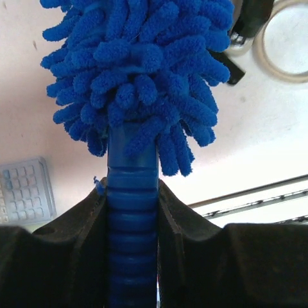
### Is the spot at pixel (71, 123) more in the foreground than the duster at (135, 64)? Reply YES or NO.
NO

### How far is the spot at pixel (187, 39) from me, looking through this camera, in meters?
Looks like 0.102 m.

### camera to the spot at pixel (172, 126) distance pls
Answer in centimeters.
I'd say 11.8 cm.

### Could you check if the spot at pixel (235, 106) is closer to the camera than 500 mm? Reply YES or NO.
YES

